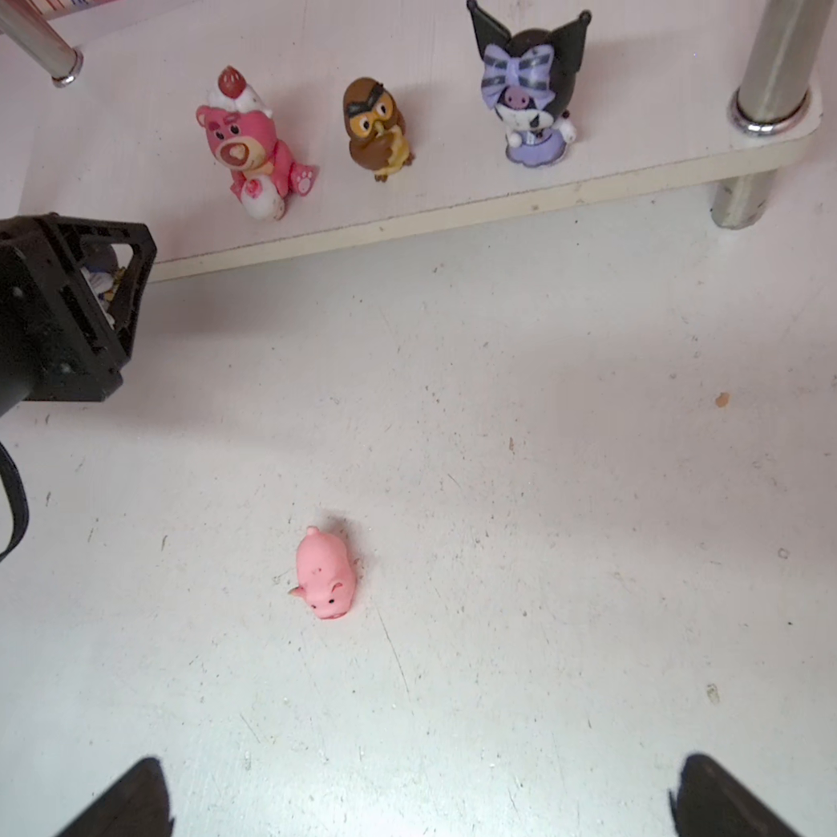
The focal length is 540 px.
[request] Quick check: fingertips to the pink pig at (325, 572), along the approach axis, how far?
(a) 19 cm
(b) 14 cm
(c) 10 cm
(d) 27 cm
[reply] a
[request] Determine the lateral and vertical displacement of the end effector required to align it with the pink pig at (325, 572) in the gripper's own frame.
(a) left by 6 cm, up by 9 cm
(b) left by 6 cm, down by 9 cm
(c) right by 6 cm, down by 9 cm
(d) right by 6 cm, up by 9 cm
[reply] b
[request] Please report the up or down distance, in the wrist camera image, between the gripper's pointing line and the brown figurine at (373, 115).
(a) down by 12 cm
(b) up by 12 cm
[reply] b
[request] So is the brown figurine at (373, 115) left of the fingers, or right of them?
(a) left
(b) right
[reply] a
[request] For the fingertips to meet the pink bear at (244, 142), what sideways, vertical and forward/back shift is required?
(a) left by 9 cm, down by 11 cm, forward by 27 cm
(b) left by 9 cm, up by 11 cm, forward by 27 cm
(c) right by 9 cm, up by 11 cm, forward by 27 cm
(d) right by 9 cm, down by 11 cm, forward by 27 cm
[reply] b
